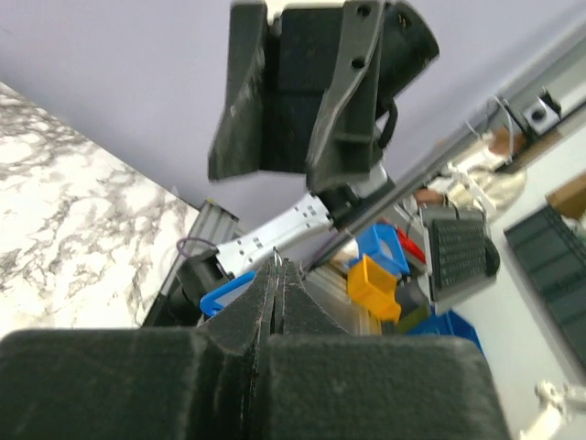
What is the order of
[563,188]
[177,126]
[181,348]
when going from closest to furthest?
[181,348]
[177,126]
[563,188]

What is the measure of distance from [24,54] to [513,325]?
264.1cm

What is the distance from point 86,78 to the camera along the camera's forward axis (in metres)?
0.701

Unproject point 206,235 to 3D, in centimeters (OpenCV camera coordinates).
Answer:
(-19.6, 2.4, 79.2)

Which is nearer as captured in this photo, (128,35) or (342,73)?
(342,73)

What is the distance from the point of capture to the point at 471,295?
0.765 metres

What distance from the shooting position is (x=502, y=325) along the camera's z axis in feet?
7.572

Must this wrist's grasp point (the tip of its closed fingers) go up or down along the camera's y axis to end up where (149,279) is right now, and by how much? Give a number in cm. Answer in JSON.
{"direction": "down", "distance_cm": 7.8}

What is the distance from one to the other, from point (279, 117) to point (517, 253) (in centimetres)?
267.5

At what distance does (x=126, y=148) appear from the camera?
0.789 m

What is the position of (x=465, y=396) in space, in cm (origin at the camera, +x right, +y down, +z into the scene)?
(1.4, 1.4, 3.0)

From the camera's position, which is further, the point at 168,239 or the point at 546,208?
the point at 546,208

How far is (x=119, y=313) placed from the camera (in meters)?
0.560

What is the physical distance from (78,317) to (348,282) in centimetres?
70.7

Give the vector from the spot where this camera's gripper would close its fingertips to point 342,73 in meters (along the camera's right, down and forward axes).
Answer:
(0.031, -0.095, 0.033)

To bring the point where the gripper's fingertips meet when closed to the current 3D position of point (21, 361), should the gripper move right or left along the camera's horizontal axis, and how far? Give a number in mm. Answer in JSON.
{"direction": "left", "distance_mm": 18}

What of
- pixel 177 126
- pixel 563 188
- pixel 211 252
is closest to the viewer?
pixel 211 252

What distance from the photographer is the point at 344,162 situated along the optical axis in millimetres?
191

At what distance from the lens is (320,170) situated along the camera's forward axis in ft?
0.518

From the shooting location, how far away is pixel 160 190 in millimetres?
785

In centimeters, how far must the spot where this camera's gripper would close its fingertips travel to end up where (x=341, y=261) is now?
94.9

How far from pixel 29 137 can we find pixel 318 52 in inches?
25.87

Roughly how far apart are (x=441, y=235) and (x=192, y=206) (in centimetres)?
55.6

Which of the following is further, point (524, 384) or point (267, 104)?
point (524, 384)

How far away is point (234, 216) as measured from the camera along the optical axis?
891 millimetres

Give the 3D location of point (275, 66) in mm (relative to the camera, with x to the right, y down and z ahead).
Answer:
(-13, -98, 222)

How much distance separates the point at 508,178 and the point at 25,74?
1.654 m
